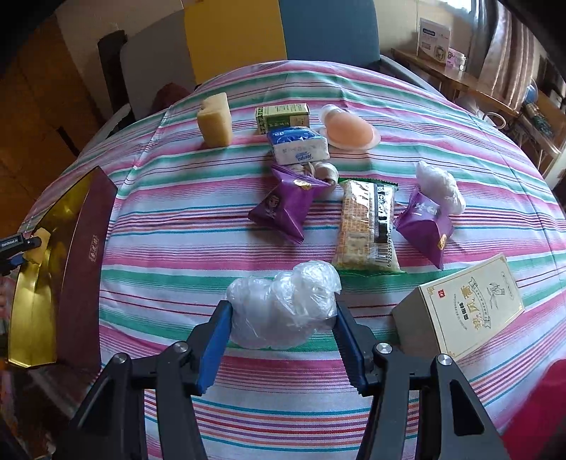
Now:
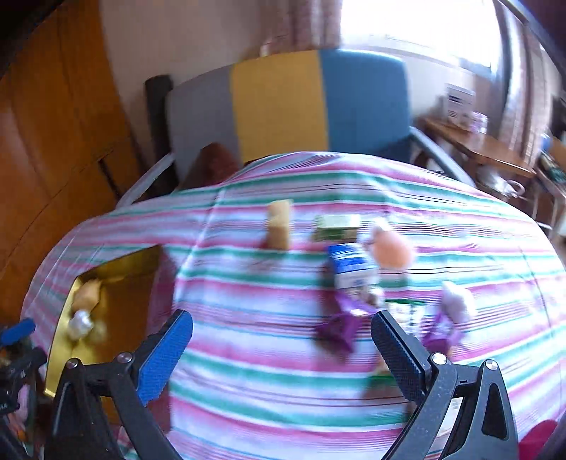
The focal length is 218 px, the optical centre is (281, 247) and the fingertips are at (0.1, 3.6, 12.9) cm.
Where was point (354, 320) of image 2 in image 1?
[295, 192]
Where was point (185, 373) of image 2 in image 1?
[109, 293]
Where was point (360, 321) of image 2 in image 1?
[305, 197]
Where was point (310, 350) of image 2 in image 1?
[244, 243]
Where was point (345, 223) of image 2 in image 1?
[290, 109]
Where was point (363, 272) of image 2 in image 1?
[307, 142]
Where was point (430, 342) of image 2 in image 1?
[410, 225]
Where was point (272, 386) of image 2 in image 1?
[198, 295]
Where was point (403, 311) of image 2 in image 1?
[365, 188]
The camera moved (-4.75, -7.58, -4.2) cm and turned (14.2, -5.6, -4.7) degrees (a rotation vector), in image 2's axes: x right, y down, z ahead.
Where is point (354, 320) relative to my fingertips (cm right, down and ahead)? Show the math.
Same point in image 1: (295, 192)
Lens distortion: too large to triangulate
Depth ≈ 21.2 cm
Right of the camera ≈ 7.8 cm
Down from the camera ≈ 7.8 cm
From the fingertips = (right, down, depth) − fingertips = (7.8, 7.8, 21.2) − (0.1, 3.6, 12.9) = (7.7, 4.2, 8.3) cm
Between the fingers? no
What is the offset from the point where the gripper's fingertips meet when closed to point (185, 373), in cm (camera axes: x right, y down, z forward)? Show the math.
Same point in image 1: (109, 293)
Lens distortion: too large to triangulate
Depth ≈ 21.4 cm
Right of the camera ≈ -11.7 cm
Down from the camera ≈ 15.3 cm
From the fingertips = (right, down, depth) − fingertips = (-11.7, 15.3, 21.4) − (0.1, 3.6, 12.9) = (-11.8, 11.7, 8.5) cm
Between the fingers? no
